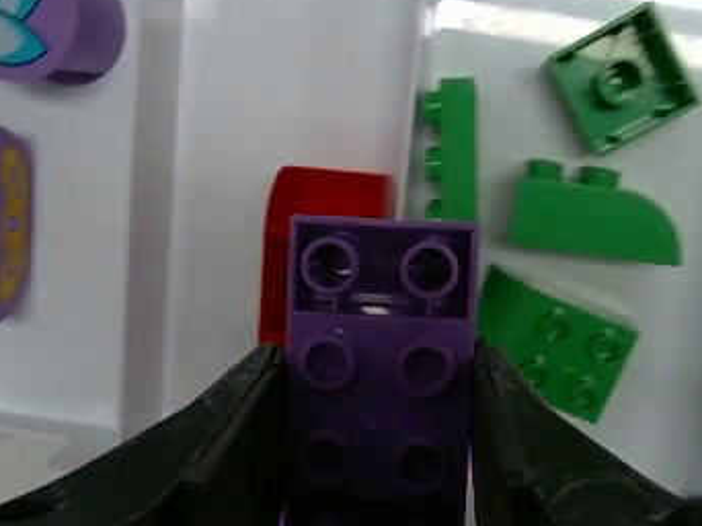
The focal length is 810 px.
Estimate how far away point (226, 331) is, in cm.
27.3
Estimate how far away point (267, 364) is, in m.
0.130
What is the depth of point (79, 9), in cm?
23.0
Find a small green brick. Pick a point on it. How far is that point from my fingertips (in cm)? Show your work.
Where the fingertips would meet: at (380, 363), depth ≈ 14.9 cm
Small green brick: at (622, 81), depth ≈ 22.7 cm
Forward = object depth - fingertip depth = 22.7 - 14.9 = 7.8 cm
Right of the fingertips ≈ 6.6 cm
Down from the fingertips ≈ -7.1 cm
Total distance = √(forward² + right² + down²) = √(7.8² + 6.6² + (-7.1)²) = 12.4 cm
